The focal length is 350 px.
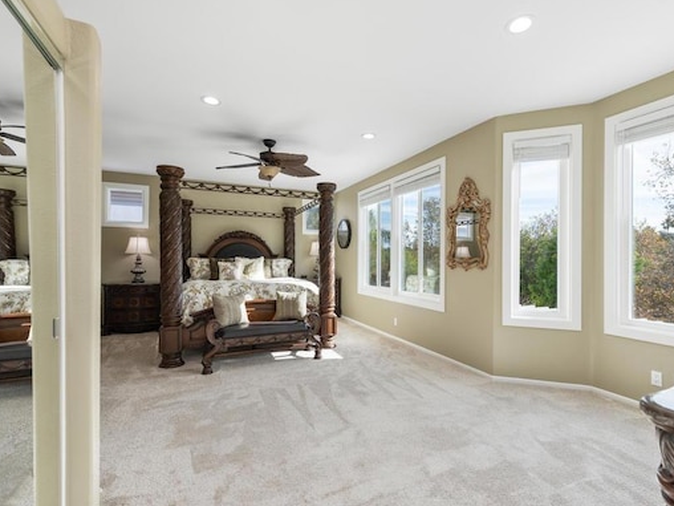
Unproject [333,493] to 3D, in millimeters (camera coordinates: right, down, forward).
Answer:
(-11, 1275, 1835)

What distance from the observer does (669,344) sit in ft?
8.42

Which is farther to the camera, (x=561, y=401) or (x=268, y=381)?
(x=268, y=381)

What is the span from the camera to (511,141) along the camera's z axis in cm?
344

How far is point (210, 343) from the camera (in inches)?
160

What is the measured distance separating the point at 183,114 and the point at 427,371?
12.2 ft

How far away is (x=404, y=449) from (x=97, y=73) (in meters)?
2.61

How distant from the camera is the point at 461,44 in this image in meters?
2.34

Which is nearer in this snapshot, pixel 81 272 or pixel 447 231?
pixel 81 272

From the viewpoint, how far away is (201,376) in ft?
12.2

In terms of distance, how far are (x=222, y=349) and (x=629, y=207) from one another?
4274mm

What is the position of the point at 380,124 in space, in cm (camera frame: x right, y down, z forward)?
(48, -140, 381)

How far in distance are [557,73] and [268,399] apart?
11.8 ft

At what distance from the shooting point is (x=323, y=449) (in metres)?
2.25

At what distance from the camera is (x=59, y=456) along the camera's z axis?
4.87 feet

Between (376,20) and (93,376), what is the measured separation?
7.90 ft

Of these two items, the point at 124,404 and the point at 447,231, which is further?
the point at 447,231

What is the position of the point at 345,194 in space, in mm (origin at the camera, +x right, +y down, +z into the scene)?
(201, -1172, 7064)

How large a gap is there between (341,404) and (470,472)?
122 cm

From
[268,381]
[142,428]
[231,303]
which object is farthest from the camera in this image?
[231,303]

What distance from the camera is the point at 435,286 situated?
4550 millimetres

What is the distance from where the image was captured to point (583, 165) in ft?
10.3

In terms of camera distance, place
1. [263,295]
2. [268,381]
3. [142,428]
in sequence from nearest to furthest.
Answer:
[142,428] → [268,381] → [263,295]
